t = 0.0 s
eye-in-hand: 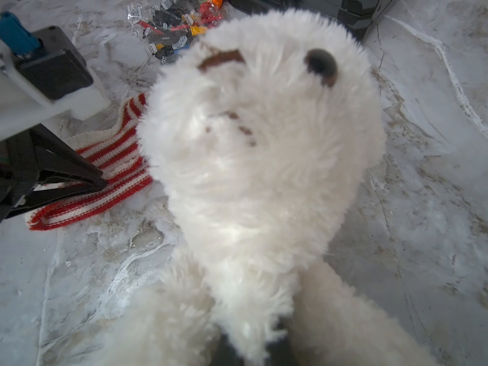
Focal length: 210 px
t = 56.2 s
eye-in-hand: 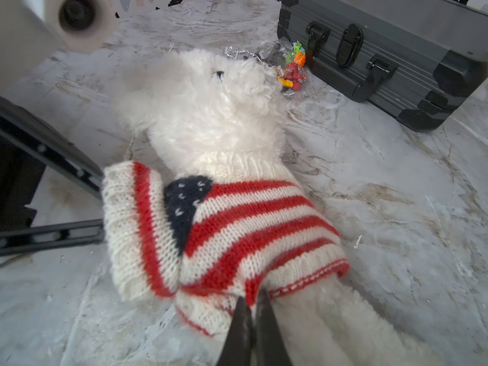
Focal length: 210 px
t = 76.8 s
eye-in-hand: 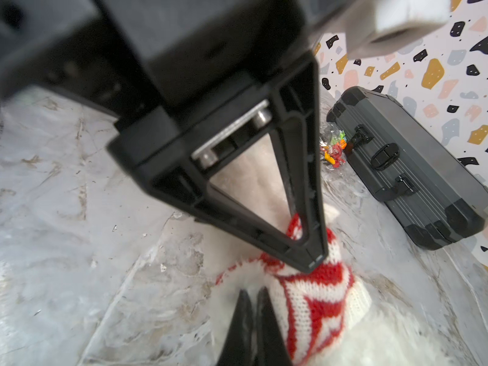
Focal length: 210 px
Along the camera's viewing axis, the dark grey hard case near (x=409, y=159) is 349 millimetres out.
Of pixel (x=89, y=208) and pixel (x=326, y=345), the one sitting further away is pixel (x=89, y=208).
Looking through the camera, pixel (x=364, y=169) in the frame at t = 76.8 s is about 404 millimetres away.
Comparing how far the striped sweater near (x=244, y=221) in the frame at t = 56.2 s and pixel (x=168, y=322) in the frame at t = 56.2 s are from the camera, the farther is pixel (x=168, y=322) in the frame at t = 56.2 s.
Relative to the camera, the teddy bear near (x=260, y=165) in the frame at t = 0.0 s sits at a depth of 59 millimetres.
